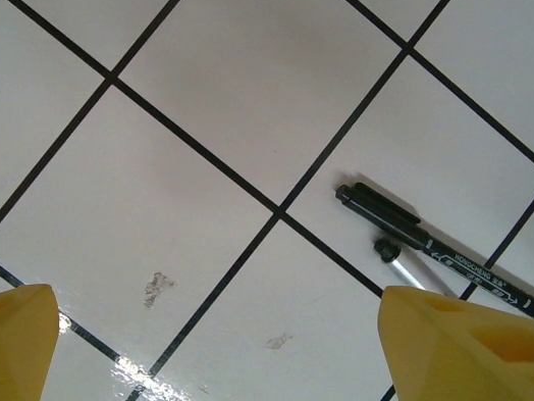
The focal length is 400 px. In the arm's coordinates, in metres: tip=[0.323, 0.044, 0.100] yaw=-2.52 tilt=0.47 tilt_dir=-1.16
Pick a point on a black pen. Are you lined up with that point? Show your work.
Black pen: pixel (359, 197)
Where the gripper would land: (194, 231)
Offset right in the image: about 0.075 m
Offset up in the image: about 0.016 m
Image right, in the arm's axes = (cos(yaw), sin(yaw)) = (cos(-2.52), sin(-2.52)) = (-0.813, -0.582)
Image up, in the arm's axes = (-sin(yaw), cos(yaw)) = (0.582, -0.813)
Move = offset right * image right + offset up * image up = 0.075 * (-0.813, -0.582) + 0.016 * (0.582, -0.813) = (-0.052, -0.057) m
Target = tip + move = (0.323, 0.044) + (-0.052, -0.057) = (0.271, -0.013) m
Length of the move = sqrt((-0.052)^2 + (-0.057)^2) = 0.077 m
Lined up (within 0.02 m)? 0.077 >= 0.02, so no
